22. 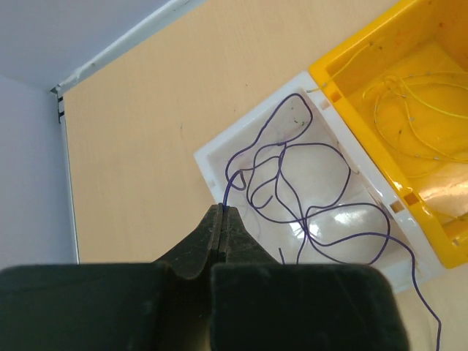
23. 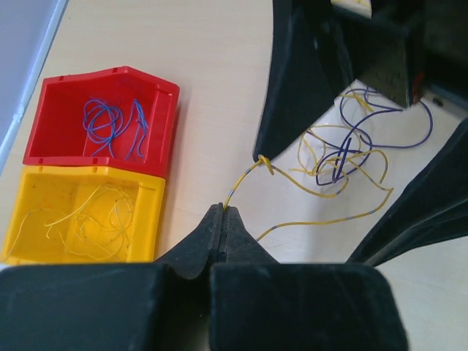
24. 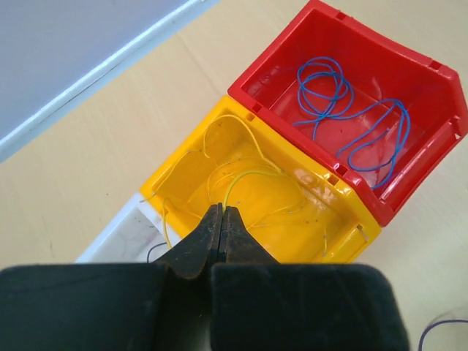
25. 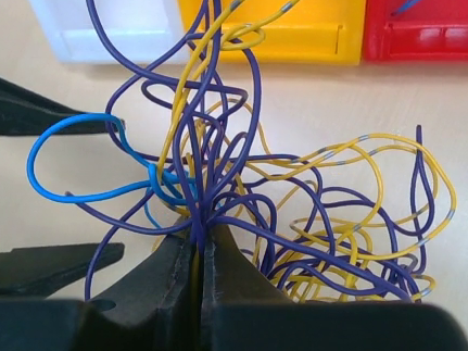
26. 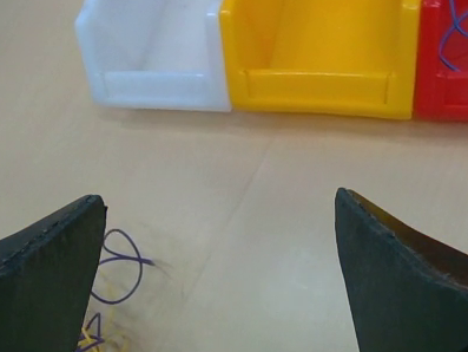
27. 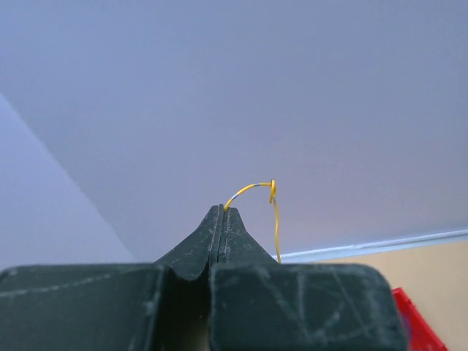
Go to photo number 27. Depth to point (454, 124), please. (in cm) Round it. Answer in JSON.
{"result_cm": 55}

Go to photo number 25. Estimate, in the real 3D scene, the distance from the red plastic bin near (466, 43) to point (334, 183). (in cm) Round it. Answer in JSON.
{"result_cm": 12}

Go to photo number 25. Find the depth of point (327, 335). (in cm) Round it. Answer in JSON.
{"result_cm": 3}

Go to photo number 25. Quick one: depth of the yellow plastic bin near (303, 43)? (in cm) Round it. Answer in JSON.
{"result_cm": 29}

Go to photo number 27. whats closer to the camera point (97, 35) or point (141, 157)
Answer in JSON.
{"result": "point (97, 35)"}

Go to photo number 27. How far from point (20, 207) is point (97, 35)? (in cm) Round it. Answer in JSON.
{"result_cm": 34}

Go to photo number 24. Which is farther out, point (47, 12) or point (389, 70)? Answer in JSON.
{"result": "point (47, 12)"}

